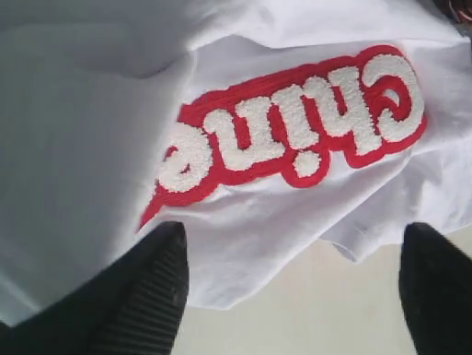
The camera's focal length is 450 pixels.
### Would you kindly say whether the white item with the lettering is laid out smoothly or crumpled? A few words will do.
Crumpled, with loose folds

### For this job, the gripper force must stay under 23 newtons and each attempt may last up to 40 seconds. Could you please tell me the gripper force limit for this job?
The gripper force must stay under 23 newtons.

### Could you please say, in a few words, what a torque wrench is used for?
Tightening fasteners to a set torque

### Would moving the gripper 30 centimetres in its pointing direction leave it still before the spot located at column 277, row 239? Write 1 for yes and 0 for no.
0

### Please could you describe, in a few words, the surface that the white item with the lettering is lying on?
A plain, pale beige surface

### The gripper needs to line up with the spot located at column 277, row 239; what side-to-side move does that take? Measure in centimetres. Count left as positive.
1.1

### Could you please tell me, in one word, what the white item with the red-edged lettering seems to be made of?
Fabric

